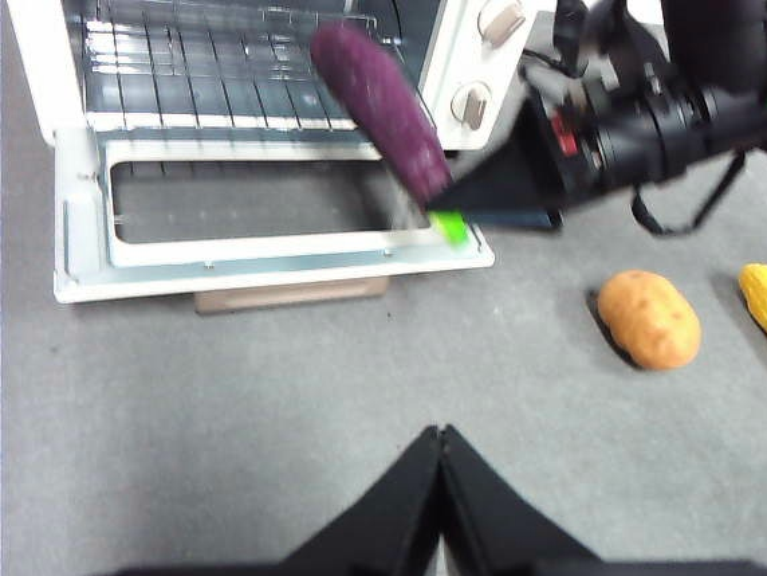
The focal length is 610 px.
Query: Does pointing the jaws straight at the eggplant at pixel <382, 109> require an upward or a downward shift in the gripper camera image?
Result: up
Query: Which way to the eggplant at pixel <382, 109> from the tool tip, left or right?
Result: left
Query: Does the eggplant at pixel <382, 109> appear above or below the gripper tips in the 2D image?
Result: above
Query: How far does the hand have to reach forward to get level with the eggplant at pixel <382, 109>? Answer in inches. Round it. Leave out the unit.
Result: 11
